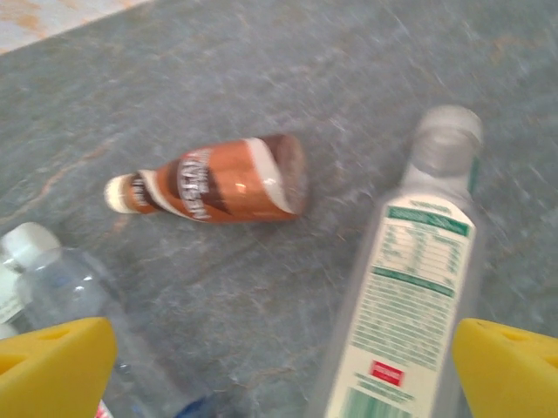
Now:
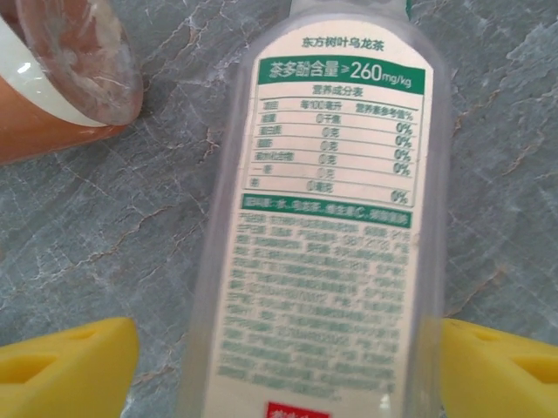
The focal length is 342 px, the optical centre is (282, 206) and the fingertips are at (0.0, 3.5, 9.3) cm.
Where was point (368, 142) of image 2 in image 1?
[437, 254]
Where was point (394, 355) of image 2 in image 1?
[437, 353]
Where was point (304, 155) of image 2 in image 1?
[405, 254]
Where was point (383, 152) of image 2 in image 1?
[444, 260]
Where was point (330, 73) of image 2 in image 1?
[422, 219]
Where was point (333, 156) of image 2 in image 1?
[419, 257]
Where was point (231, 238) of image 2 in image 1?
[364, 285]
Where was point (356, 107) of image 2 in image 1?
[432, 237]
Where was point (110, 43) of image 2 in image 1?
[300, 174]
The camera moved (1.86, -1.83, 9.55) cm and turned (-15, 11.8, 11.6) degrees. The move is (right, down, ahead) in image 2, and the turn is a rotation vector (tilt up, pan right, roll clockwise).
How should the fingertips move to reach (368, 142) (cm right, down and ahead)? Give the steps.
In image 1: (437, 254)
Lens distortion: small, but the shift is too small to rely on once the turn is undone
Estimated depth ≈ 7.4 cm
Right of the camera = (x − centre x) × depth ÷ focal length = (368 − 282) × 7.4 ÷ 342 = 1.9 cm
Down from the camera = (y − centre y) × depth ÷ focal length = (142 − 206) × 7.4 ÷ 342 = -1.4 cm
Offset = (right, down, depth) − fingertips = (1.9, -1.4, 7.4) − (0.0, 3.5, 9.3) = (1.9, -4.9, -1.9) cm
Is that point where the fingertips would close? no
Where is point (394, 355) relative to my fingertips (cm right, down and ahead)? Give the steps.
In image 1: (437, 353)
Lens distortion: small
Corrected for the turn = (437, 353) rotated by (15, -11.8, -11.6) degrees = (366, 227)
Disparity in y = 227 − 355 = -128 px
Pixels from centre = 227 − 206 = 21 px
Depth = (focal length × move down − pixels from centre × move ahead) ÷ disparity = (342 × (-1.83) − 21 × 9.55) ÷ (-128) = (-625.86 − 200.55) ÷ (-128) = -826.41 ÷ (-128) = 6.5 cm
Right of the camera = (x − centre x) × depth ÷ focal length = (394 − 282) × 6.5 ÷ 342 = 2.1 cm
Down from the camera = (y − centre y) × depth ÷ focal length = (355 − 206) × 6.5 ÷ 342 = 2.8 cm
Offset = (right, down, depth) − fingertips = (2.1, 2.8, 6.5) − (0.0, 3.5, 9.3) = (2.1, -0.7, -2.8) cm
Is that point where the fingertips would close? no
